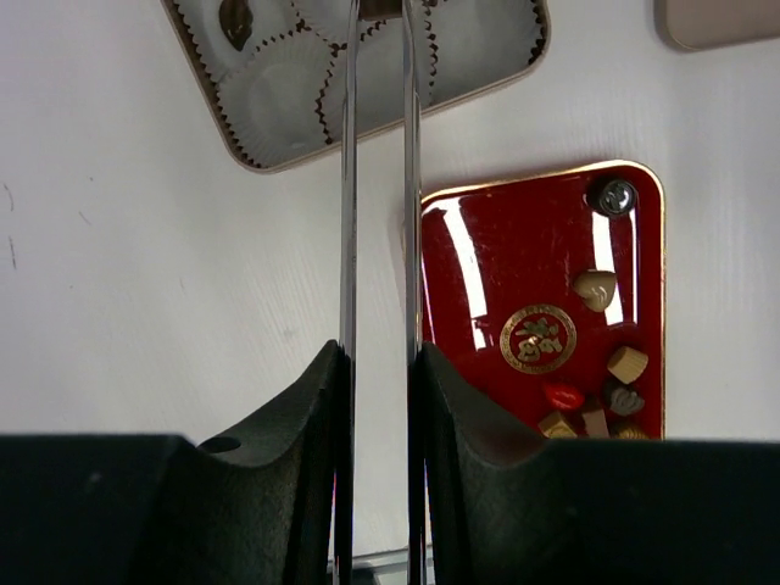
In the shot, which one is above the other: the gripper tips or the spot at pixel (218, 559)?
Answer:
the gripper tips
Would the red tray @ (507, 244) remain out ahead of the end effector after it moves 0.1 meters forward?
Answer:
yes
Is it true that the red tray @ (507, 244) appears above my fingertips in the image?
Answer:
yes
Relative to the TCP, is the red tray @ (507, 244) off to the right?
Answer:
yes
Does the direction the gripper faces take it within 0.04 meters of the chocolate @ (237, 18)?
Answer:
no
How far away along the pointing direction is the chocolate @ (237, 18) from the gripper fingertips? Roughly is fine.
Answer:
approx. 22 centimeters
